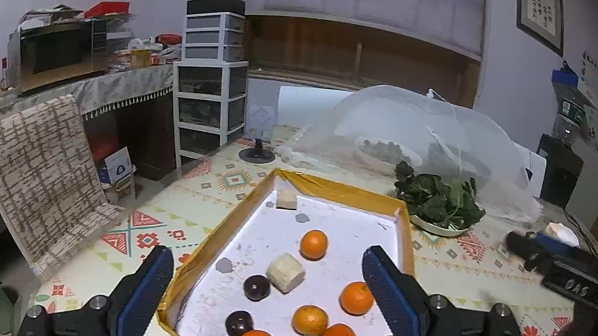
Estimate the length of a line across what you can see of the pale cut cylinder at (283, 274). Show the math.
Actual span: about 3.7 cm
Edge pixels: (273, 285), (298, 260)
Apparent span = sqrt((298 - 273)^2 + (285 - 260)^2) = 35 px
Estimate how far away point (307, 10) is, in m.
1.26
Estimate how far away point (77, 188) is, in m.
0.69
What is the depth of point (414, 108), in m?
0.55
